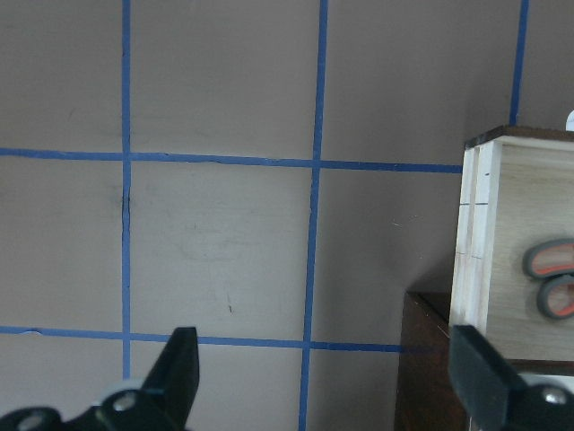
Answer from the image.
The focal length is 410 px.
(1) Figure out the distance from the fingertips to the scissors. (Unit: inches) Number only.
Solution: 13.9
